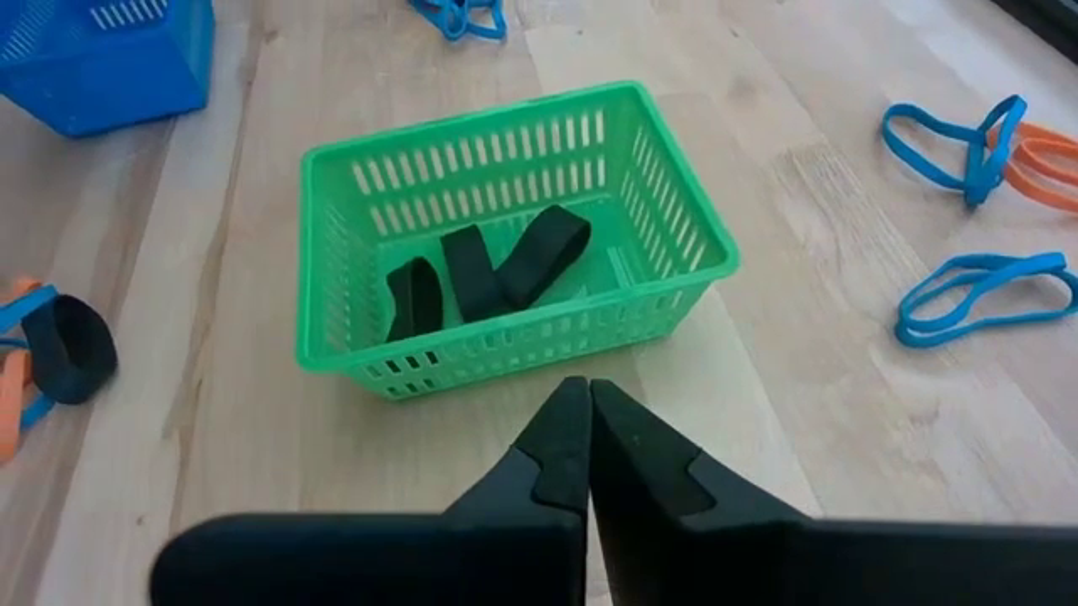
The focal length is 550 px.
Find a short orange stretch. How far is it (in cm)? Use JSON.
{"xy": [1041, 143], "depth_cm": 27.0}
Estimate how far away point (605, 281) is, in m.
0.25
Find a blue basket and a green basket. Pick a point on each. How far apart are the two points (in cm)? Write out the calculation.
Blue basket: pixel (106, 59), depth: about 30.6 cm
Green basket: pixel (575, 150), depth: about 25.7 cm
Gap in the image plane: about 27.1 cm
Depth gap = 30.6 - 25.7 = 4.9 cm
Total distance = sqrt(gap in the image plane^2 + depth gap^2) = sqrt(27.1^2 + 4.9^2) = 27.5 cm
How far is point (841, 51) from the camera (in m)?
0.34
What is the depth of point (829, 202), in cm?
26.8
